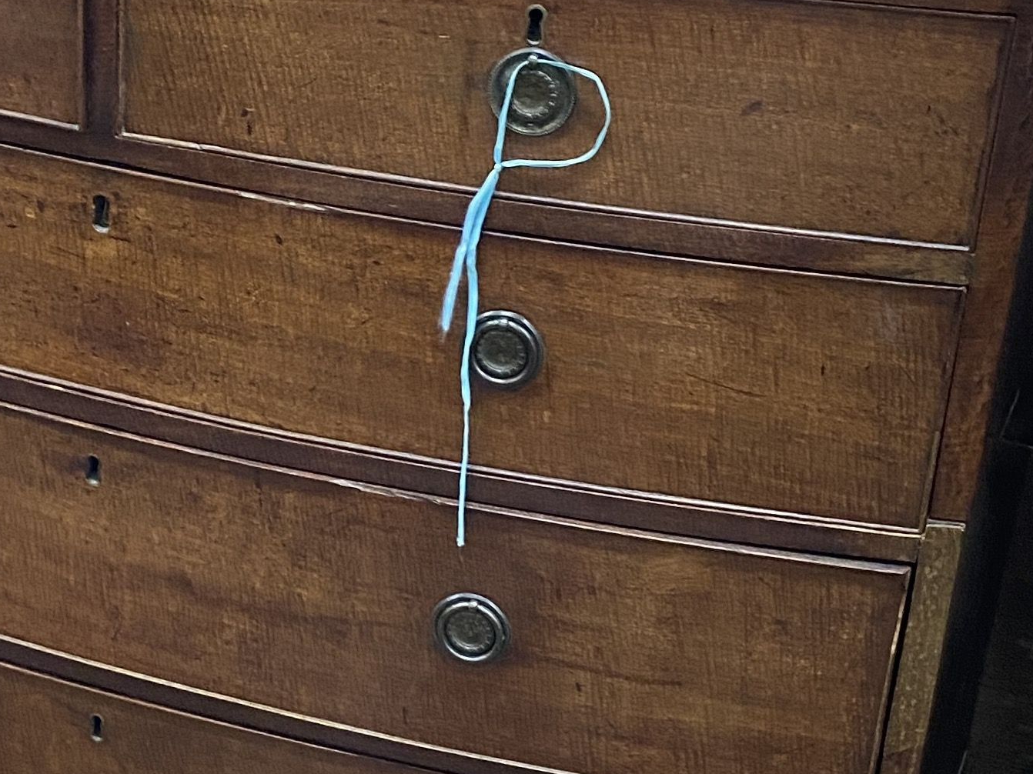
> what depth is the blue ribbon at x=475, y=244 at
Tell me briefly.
I'd estimate 209 centimetres.
